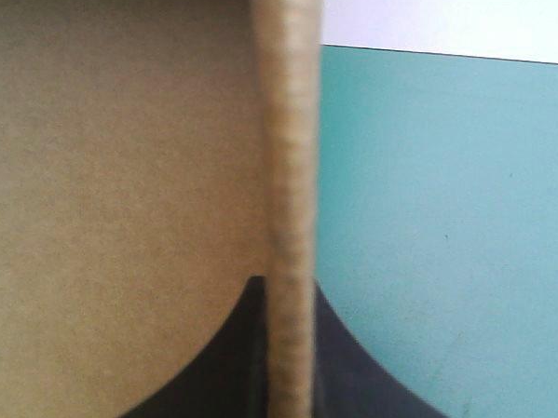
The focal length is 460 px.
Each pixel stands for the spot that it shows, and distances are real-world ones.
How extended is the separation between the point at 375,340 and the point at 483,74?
299 mm

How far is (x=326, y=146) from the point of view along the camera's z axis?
499mm

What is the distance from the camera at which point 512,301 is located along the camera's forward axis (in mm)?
398

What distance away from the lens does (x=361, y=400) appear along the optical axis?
2.71 inches

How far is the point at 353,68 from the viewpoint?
1.741 ft

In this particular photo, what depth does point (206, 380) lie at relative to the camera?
74mm

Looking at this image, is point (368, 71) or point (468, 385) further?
point (368, 71)

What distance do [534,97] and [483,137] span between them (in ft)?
0.220

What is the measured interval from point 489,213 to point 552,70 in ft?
0.570

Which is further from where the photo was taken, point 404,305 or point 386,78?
point 386,78

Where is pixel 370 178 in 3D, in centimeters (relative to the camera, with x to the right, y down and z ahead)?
(9.4, -3.2, 47.3)

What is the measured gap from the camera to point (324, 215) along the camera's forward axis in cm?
46.9

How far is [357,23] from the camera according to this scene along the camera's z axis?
0.549m

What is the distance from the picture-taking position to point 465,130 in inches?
18.41

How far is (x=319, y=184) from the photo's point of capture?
1.587 ft

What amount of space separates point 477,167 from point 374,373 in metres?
0.417

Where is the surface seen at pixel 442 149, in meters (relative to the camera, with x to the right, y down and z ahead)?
(0.166, -0.061, 0.466)

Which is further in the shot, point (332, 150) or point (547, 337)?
point (332, 150)

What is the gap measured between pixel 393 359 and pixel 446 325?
0.178ft

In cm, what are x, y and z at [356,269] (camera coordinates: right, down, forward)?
(7.3, 5.7, 44.0)

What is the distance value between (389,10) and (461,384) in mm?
412
